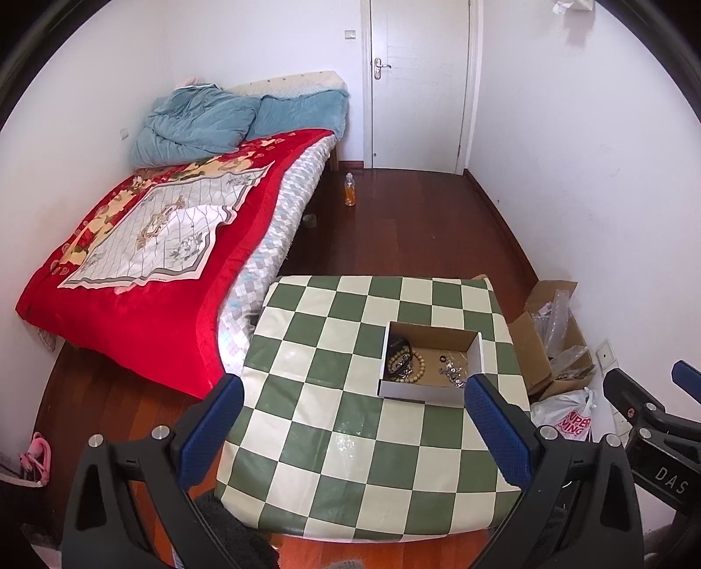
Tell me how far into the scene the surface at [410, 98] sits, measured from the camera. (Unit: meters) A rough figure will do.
1.7

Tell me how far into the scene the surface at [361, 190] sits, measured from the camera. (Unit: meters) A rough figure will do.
2.0

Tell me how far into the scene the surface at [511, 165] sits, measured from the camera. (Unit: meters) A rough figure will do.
1.4

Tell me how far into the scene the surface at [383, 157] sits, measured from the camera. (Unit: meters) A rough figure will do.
2.2

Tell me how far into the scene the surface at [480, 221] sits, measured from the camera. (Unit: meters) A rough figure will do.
1.7

